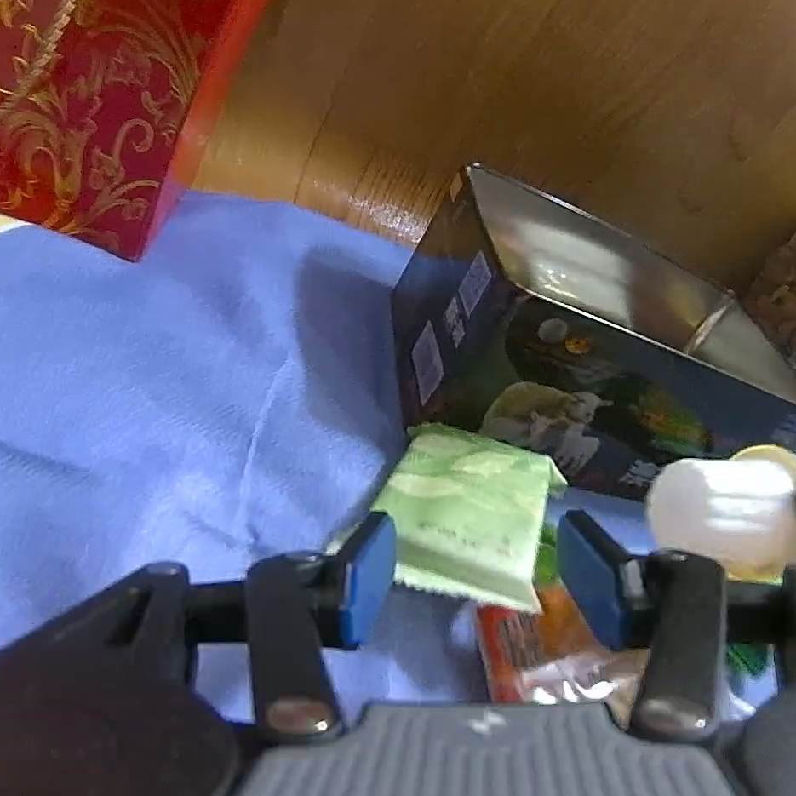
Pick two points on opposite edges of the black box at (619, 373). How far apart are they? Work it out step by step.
Real size ~ 20.5 cm
Endpoints: (402, 275), (776, 444)
Apparent size = sqrt((776 - 402)**2 + (444 - 275)**2) = 410 px
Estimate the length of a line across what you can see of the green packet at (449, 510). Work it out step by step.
Real size ~ 5.3 cm
Endpoints: (378, 495), (541, 531)
Apparent size = sqrt((541 - 378)**2 + (531 - 495)**2) = 167 px
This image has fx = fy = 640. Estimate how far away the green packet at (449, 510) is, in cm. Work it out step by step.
Distance from the camera = focal length * real size / apparent size = 640 * 5.3 / 167 = 20.3 cm
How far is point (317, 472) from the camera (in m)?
0.214
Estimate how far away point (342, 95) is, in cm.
32.9
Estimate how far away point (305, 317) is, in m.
0.269
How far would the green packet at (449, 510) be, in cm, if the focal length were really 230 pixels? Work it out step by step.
Distance from the camera = focal length * real size / apparent size = 230 * 5.3 / 167 = 7.3 cm
